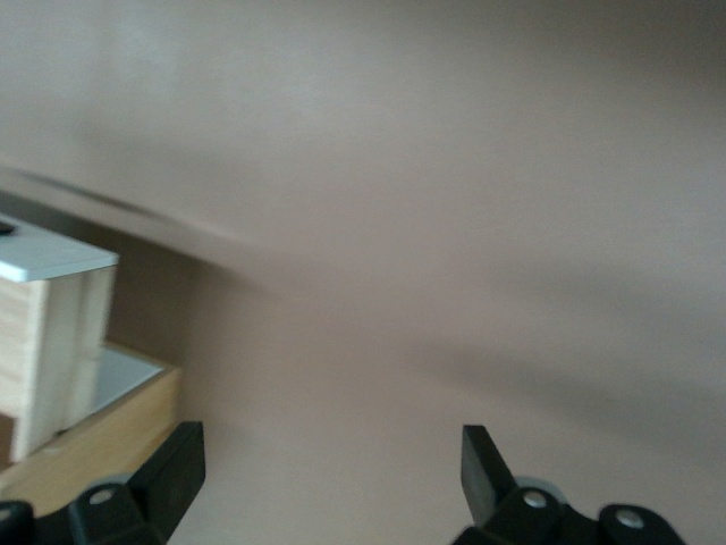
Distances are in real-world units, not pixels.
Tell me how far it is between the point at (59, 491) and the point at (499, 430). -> 15.1 in
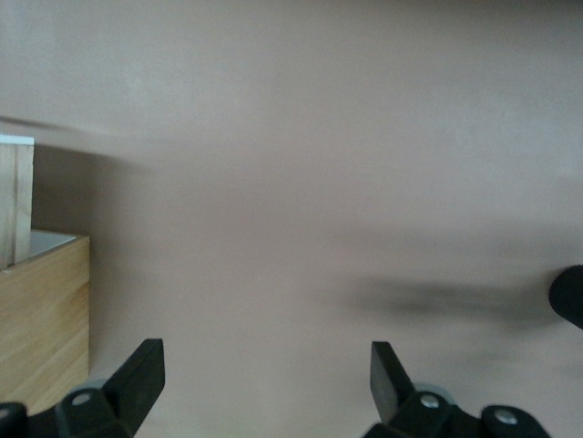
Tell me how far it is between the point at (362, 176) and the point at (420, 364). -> 13.3 in
